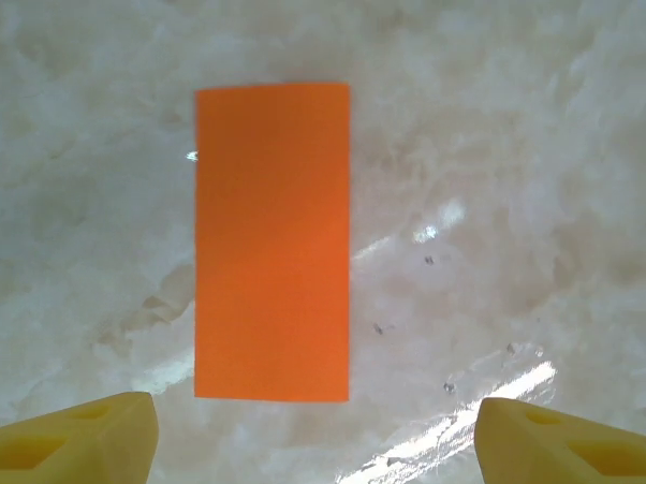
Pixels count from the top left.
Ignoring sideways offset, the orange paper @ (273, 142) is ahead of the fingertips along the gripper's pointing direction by 20 centimeters.
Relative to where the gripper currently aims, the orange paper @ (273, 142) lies 3 centimeters to the left and 2 centimeters up.
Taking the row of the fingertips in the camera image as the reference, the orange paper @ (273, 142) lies above it.
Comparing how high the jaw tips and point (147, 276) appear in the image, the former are lower.
